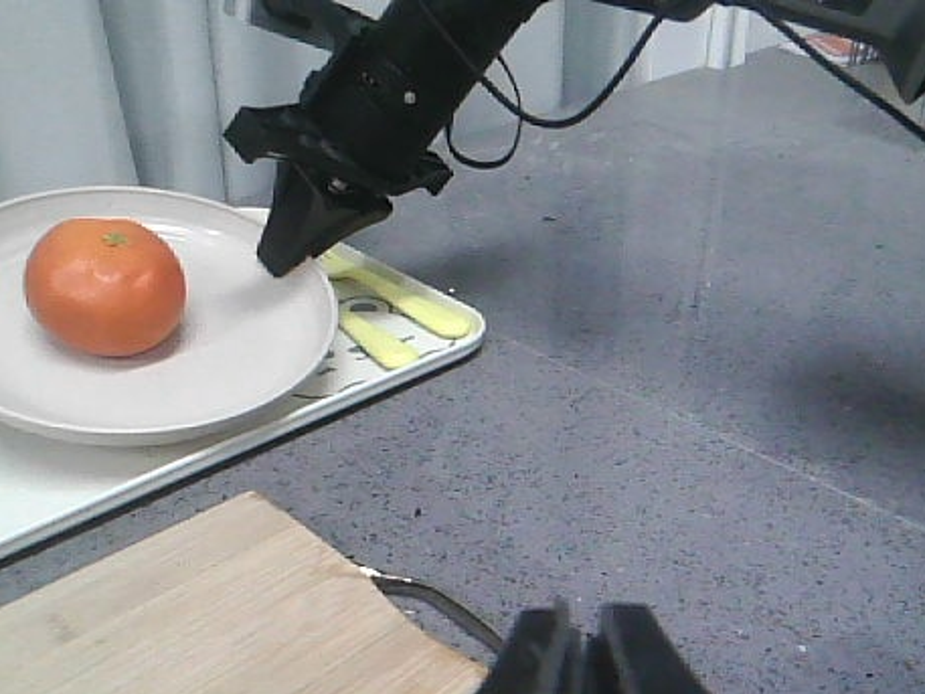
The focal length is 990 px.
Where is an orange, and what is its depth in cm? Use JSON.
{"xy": [102, 278], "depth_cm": 49.9}
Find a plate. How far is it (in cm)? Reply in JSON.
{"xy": [254, 332], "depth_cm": 56.3}
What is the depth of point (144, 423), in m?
0.494
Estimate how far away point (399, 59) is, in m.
0.489
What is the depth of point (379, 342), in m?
0.579
